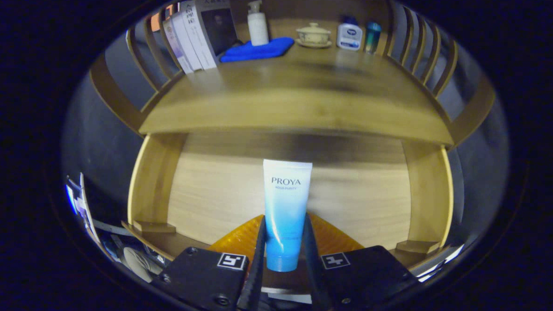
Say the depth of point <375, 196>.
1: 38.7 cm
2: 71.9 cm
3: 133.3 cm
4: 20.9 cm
4
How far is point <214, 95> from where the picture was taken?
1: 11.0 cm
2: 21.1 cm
2
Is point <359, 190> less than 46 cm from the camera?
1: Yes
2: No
1
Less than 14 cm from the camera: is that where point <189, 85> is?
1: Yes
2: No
2
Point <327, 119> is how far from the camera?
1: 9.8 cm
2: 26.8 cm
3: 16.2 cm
3
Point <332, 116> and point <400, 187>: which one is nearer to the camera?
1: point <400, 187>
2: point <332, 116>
2
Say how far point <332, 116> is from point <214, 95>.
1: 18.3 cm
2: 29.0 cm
1
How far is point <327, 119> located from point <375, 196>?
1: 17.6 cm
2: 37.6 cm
1
